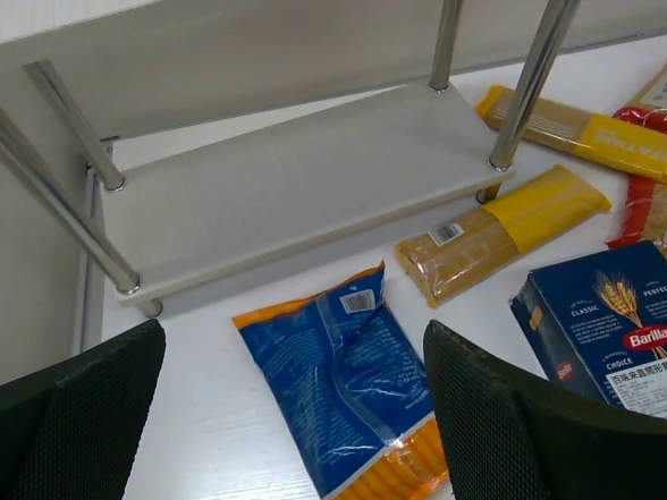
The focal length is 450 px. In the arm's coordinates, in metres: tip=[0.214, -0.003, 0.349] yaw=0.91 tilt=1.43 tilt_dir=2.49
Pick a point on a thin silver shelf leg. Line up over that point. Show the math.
Thin silver shelf leg: at (516, 129)
Spot straight below the gripper: (326, 463)
Gap right in the picture: about 0.218 m
Gap up in the picture: about 0.327 m
Picture right, in the arm's axes = (cos(yaw), sin(yaw)) = (cos(0.91), sin(0.91)) = (0.614, 0.790)
Picture up, in the arm's axes = (-sin(yaw), cos(yaw)) = (-0.790, 0.614)
Move = gap right * picture right + gap up * picture up = 0.218 * (0.614, 0.790) + 0.327 * (-0.790, 0.614) = (-0.124, 0.373) m
New position = tip + move = (0.214, -0.003) + (-0.124, 0.373) = (0.090, 0.370) m
Distance to move = sqrt((-0.124)^2 + 0.373^2) = 0.393 m
Lined up to begin with (within 0.02 m)? 0.393 >= 0.02, so no
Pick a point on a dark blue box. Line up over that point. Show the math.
Dark blue box: at (592, 312)
Spot straight below the gripper: (326, 463)
Gap right in the picture: about 0.266 m
Gap up in the picture: about 0.133 m
Picture right, in the arm's axes = (cos(yaw), sin(yaw)) = (cos(0.91), sin(0.91)) = (0.614, 0.790)
Picture up, in the arm's axes = (-sin(yaw), cos(yaw)) = (-0.790, 0.614)
Move = gap right * picture right + gap up * picture up = 0.266 * (0.614, 0.790) + 0.133 * (-0.790, 0.614) = (0.058, 0.292) m
New position = tip + move = (0.214, -0.003) + (0.058, 0.292) = (0.272, 0.289) m
Distance to move = sqrt(0.058^2 + 0.292^2) = 0.298 m
Lined up to begin with (within 0.02 m)? 0.298 >= 0.02, so no
